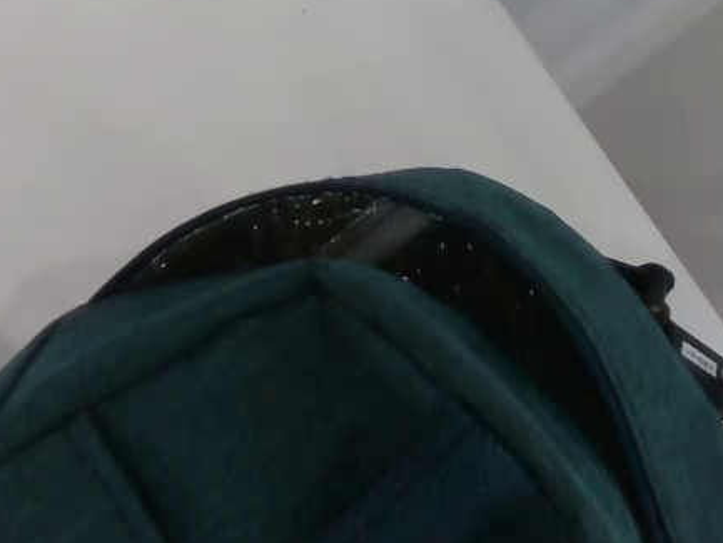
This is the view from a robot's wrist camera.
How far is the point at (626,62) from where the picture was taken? About 1.53 m.
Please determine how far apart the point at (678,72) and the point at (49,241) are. About 1.37 m.
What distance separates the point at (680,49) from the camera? About 1.56 m.
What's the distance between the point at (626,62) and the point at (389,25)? About 0.92 m.
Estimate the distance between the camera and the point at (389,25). About 0.70 m.
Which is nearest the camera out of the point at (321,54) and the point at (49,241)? The point at (49,241).
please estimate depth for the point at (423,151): About 0.64 m.
